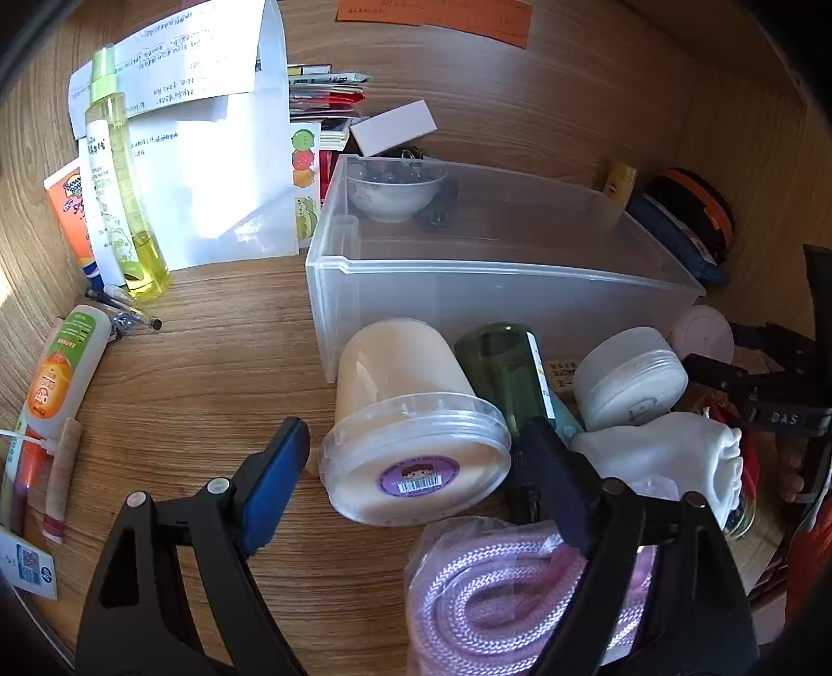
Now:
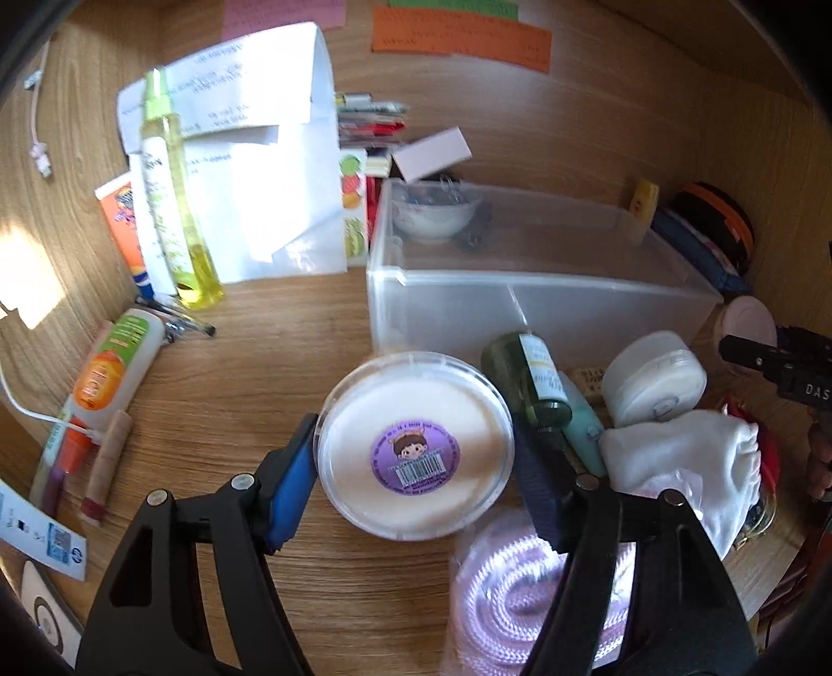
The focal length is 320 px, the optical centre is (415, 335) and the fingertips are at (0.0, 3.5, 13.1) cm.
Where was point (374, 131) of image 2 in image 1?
[331, 103]
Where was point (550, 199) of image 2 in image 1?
[520, 178]
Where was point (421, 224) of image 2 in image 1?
[379, 201]
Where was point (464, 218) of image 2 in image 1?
[426, 196]
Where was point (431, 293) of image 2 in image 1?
[382, 282]
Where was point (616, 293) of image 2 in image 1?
[591, 283]
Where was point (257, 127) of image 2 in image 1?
[202, 102]
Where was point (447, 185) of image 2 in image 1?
[409, 161]
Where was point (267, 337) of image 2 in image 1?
[212, 329]
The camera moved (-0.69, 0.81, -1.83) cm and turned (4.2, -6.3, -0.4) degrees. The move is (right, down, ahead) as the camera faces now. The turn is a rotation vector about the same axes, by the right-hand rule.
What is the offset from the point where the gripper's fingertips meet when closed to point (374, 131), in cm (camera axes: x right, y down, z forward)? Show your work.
In image 1: (331, 103)
Lens distortion: too large to triangulate
Depth: about 22.0 cm
Right of the camera: about -3.4 cm
Down from the camera: about -16.6 cm
From the fingertips = (right, down, depth) - fingertips = (-3.4, -16.6, 22.0) - (0.0, 3.5, 13.1) = (-3.4, -20.1, 8.9) cm
Between the fingers? no
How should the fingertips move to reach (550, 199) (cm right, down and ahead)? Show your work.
In image 1: (520, 178)
Lens distortion: too large to triangulate
Depth: about 26.4 cm
Right of the camera: about 12.7 cm
Down from the camera: about -12.9 cm
From the fingertips = (right, down, depth) - fingertips = (12.7, -12.9, 26.4) - (0.0, 3.5, 13.1) = (12.7, -16.4, 13.3) cm
Between the fingers? no
